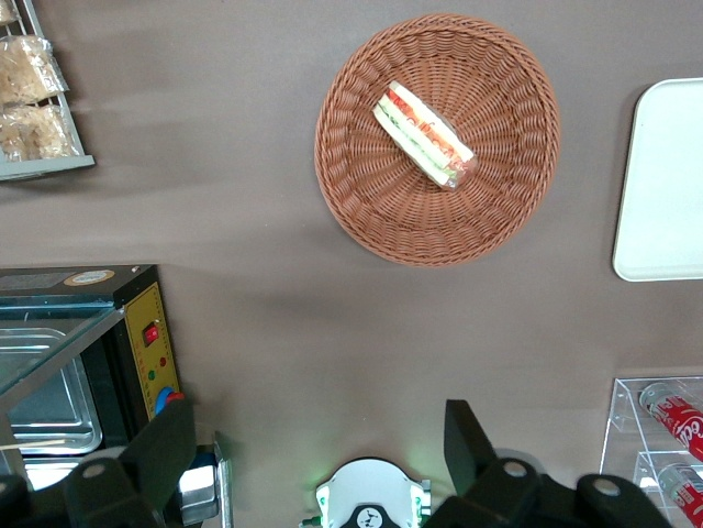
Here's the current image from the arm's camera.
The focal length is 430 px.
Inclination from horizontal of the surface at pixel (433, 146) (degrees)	44
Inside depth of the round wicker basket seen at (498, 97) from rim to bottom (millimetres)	46
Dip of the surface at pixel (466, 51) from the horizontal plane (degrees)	63
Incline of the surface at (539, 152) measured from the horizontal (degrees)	62
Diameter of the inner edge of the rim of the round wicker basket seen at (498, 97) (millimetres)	273
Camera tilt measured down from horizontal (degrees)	72
